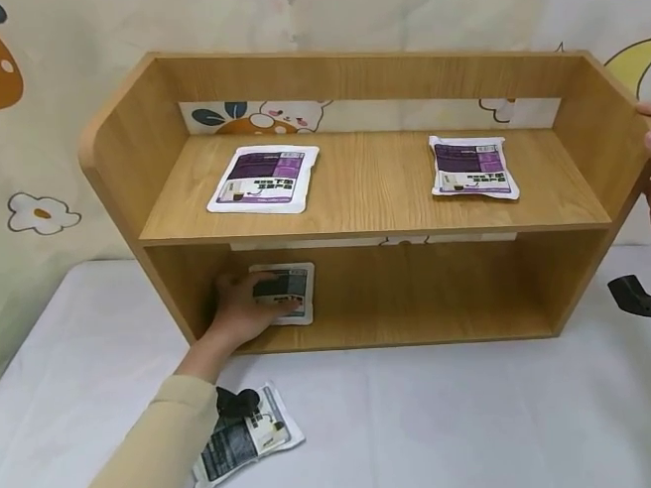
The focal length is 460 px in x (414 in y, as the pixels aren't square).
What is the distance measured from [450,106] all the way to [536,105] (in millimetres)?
118

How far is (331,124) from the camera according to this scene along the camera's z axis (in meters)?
0.592

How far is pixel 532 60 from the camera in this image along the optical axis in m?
0.487

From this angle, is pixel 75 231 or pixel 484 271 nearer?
pixel 484 271

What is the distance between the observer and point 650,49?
1.486ft

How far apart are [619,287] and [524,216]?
0.117 metres

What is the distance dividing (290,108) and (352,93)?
86 millimetres

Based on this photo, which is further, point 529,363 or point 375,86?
point 529,363

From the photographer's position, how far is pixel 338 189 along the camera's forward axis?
511 mm

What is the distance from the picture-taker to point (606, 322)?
2.088 ft

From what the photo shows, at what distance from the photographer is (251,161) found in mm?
547

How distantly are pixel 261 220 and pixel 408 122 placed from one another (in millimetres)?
244

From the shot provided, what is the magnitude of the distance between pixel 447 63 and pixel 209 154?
306mm

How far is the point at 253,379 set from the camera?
63.5 cm

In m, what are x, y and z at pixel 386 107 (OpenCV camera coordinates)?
(0.076, -0.193, 0.570)

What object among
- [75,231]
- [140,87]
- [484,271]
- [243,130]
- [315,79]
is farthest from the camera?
[75,231]

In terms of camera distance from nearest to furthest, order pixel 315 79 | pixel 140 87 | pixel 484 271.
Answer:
pixel 140 87, pixel 315 79, pixel 484 271

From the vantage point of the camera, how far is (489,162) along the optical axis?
0.512 meters

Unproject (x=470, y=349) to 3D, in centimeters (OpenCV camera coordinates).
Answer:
(20.1, 16.3, 64.2)

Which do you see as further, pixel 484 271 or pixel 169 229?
pixel 484 271

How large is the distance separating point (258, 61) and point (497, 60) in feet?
0.894

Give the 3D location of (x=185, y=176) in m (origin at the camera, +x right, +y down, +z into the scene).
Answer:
(-0.155, -0.086, 0.546)

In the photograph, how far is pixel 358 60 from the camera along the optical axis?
1.640ft
